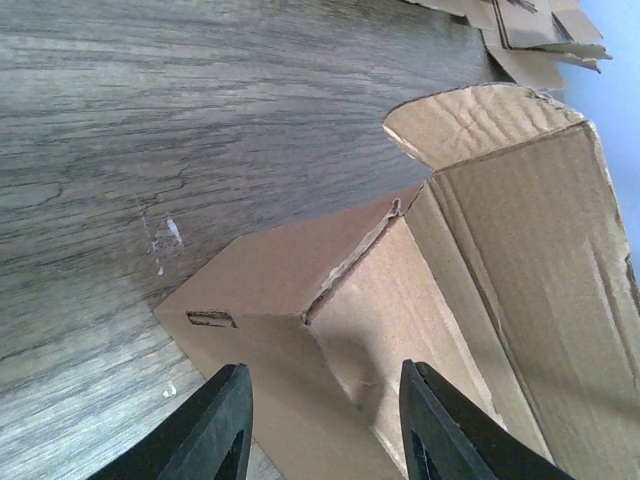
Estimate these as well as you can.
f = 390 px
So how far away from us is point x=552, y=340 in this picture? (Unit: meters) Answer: About 0.145 m
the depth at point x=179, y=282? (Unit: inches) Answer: About 6.3 in
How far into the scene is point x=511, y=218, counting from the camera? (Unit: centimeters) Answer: About 12.8 cm
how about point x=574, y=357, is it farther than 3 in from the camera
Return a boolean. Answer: True
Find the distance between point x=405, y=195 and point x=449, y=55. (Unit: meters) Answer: About 0.266 m
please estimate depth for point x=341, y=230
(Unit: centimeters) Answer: About 11.7 cm
